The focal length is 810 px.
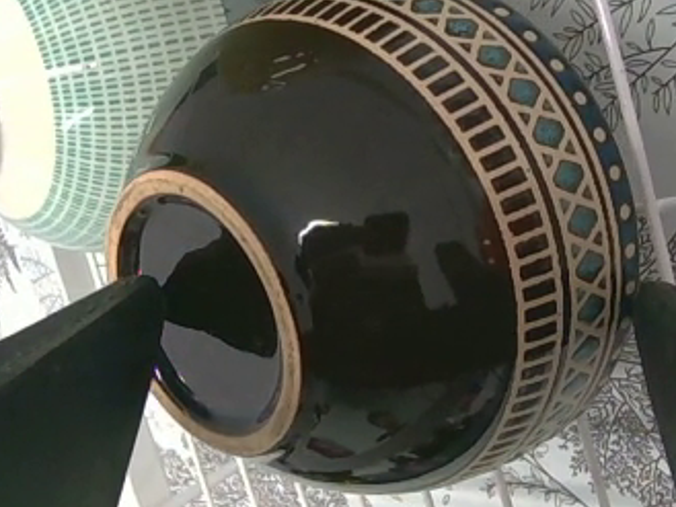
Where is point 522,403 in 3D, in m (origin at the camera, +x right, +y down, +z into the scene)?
(0.030, 0.024, 0.131)

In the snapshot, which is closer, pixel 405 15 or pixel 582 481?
pixel 405 15

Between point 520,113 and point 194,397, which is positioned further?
point 194,397

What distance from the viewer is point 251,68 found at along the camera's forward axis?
0.434 ft

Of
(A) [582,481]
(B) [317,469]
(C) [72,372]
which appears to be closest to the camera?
(C) [72,372]

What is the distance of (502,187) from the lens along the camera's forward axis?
12.0cm

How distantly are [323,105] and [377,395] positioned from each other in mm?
45

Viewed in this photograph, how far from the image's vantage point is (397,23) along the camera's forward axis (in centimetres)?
12.8

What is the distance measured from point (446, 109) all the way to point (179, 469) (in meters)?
0.314

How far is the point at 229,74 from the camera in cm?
13.5

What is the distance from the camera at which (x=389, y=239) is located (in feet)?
0.391

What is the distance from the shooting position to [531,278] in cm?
12.2

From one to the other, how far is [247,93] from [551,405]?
0.073 m

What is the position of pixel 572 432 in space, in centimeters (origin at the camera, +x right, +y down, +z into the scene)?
(6.7, 5.1, 22.9)

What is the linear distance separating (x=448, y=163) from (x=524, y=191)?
1.3 centimetres

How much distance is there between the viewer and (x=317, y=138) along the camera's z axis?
12.2 centimetres

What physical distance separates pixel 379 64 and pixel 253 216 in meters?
0.030

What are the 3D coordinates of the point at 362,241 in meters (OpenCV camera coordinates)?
(0.004, -0.002, 0.119)

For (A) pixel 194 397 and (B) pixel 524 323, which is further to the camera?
(A) pixel 194 397

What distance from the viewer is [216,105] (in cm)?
13.3

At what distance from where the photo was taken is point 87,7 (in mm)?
191

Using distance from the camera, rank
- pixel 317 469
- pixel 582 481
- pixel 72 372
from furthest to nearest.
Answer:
pixel 582 481 → pixel 317 469 → pixel 72 372
